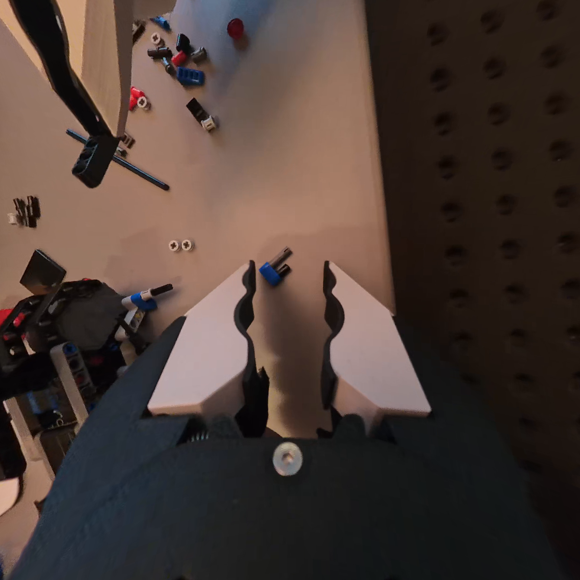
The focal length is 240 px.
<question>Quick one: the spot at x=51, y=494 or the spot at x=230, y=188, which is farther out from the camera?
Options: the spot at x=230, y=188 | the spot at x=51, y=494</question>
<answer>the spot at x=230, y=188</answer>
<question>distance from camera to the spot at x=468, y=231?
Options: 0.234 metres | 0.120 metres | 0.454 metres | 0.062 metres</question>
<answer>0.120 metres</answer>
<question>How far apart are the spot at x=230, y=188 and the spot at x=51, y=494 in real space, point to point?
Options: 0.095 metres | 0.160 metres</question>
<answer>0.160 metres</answer>
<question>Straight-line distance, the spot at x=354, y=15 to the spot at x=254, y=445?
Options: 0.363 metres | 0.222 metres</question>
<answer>0.222 metres</answer>
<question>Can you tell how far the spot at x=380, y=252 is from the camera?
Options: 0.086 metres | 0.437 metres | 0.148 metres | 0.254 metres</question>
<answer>0.148 metres</answer>
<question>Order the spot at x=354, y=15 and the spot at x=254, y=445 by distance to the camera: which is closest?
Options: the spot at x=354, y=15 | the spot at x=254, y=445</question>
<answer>the spot at x=254, y=445</answer>
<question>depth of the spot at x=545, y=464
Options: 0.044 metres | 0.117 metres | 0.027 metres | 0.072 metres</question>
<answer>0.117 metres</answer>
